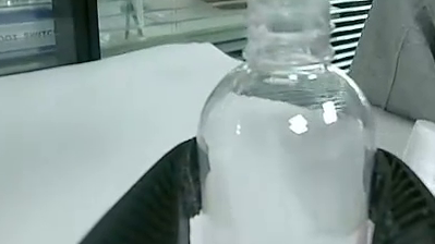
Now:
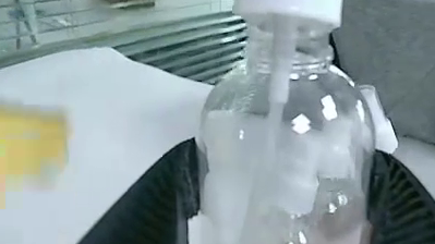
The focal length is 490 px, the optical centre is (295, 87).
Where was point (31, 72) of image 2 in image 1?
[136, 63]
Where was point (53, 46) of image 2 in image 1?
[157, 39]
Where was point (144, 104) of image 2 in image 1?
hidden
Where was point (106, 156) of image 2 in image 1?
hidden
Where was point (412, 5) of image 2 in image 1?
out of view
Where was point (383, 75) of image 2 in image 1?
out of view
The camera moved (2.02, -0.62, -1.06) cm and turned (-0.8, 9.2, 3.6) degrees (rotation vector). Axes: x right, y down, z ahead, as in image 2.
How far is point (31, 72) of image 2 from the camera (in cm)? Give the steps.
Match in image 1: (136, 63)
Lens distortion: small
Corrected for the turn = (136, 63) rotated by (0.8, -9.2, -3.6) degrees = (42, 68)
Parallax in x = 42 - 31 = 11 px
Pixels from centre = 42 - 295 = -253 px
Depth = (focal length · move right - pixels from centre · move ahead) / parallax = (490 · 2.02 - (-253) · (-1.06)) / 11 = (989.8 - 268.18) / 11 = 721.62 / 11 = 65.6 cm
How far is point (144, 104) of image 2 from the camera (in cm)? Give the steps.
Match in image 1: hidden, so can't triangulate
Depth by eye ≈ 60.6 cm
